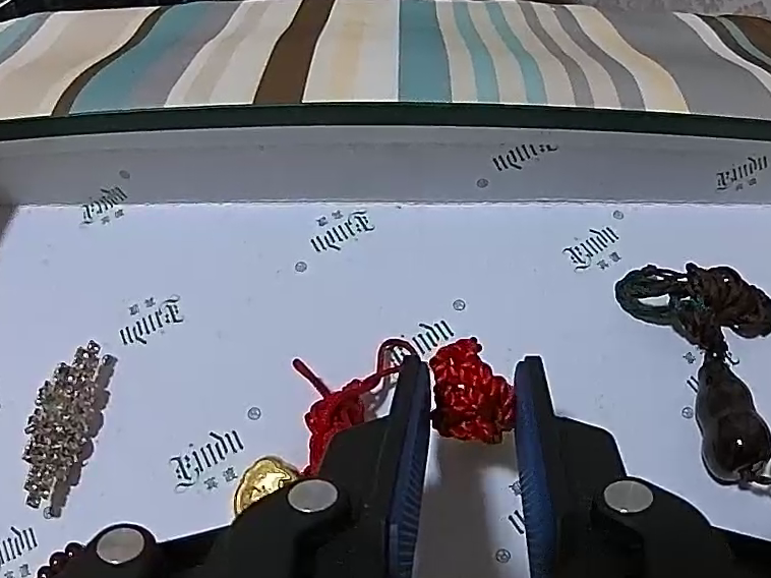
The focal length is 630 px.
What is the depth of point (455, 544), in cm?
12.3
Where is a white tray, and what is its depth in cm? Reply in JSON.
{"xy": [215, 247], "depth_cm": 16.7}
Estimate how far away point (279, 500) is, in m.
0.075
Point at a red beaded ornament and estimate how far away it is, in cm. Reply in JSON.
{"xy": [474, 408], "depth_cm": 12.3}
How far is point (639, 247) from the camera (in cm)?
18.2
